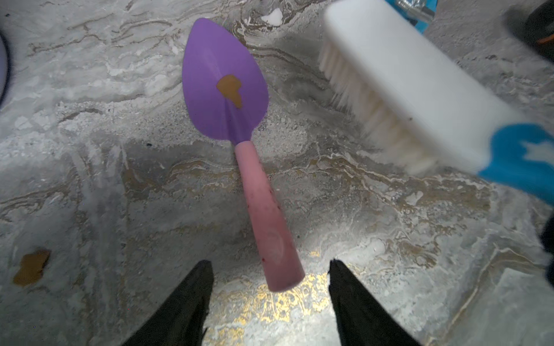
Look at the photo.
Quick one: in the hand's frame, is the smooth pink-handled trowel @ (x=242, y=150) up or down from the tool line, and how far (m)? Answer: Up 0.027 m.
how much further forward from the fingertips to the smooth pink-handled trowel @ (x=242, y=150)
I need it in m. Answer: About 0.081 m.
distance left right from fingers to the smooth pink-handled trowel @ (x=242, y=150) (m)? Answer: Left 0.024 m.
